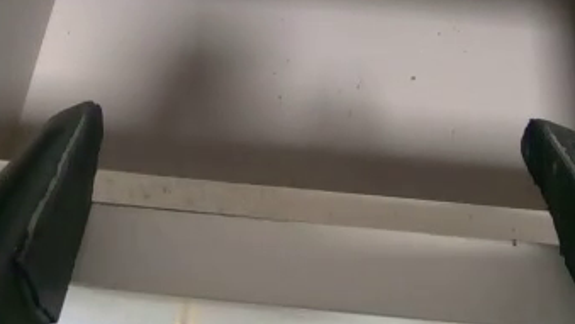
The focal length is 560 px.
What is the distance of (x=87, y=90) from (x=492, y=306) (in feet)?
0.790

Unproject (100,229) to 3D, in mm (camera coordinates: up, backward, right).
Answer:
(-15, -122, -41)

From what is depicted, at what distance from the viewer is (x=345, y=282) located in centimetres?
12.2

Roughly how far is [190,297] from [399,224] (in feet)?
0.161

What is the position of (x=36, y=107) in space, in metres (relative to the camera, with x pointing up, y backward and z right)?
(0.028, -0.286, -0.131)

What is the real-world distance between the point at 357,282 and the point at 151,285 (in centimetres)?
4.4

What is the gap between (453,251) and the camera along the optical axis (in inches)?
4.88

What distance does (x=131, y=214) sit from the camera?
12.3 cm

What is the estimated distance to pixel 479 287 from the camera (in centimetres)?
12.2

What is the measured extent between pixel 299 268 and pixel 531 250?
5.2cm

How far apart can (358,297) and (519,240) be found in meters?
0.039

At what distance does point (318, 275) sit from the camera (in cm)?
12.2

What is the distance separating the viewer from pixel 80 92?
11.58 inches

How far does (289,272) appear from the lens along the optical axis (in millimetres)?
122

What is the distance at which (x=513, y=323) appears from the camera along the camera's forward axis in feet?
0.395

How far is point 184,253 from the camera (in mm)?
122

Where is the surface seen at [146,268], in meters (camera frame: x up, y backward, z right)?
(-0.023, -0.120, -0.030)

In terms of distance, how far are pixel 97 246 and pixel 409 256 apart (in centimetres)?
6.8
